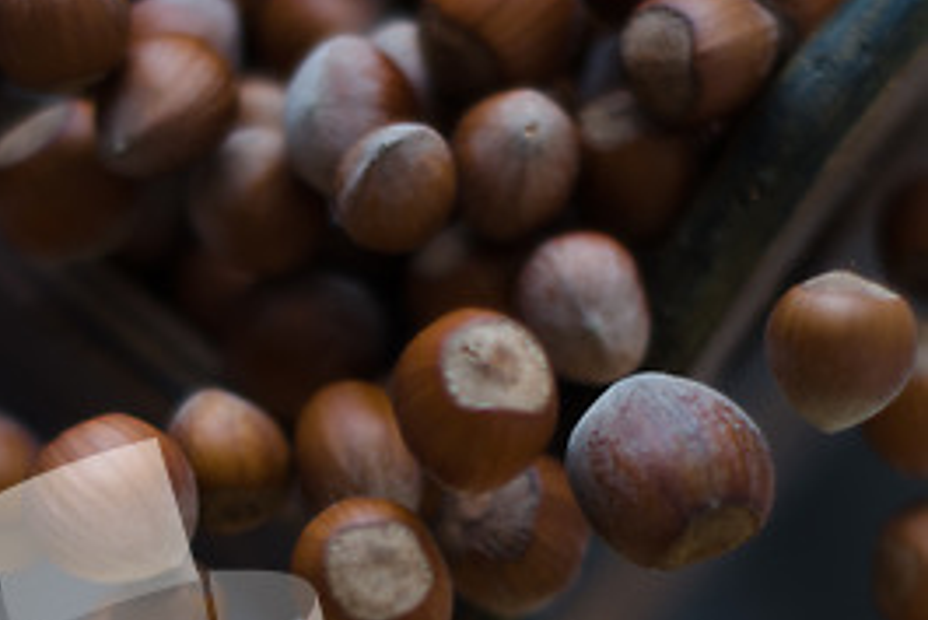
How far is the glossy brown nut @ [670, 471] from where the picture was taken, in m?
around 0.277 m
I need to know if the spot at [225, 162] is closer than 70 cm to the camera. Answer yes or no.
yes
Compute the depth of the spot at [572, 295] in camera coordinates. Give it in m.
around 0.296 m
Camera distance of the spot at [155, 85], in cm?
around 31.1 cm
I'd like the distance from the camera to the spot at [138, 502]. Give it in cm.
around 28.6 cm
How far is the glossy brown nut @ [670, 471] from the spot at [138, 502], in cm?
around 5.2 cm
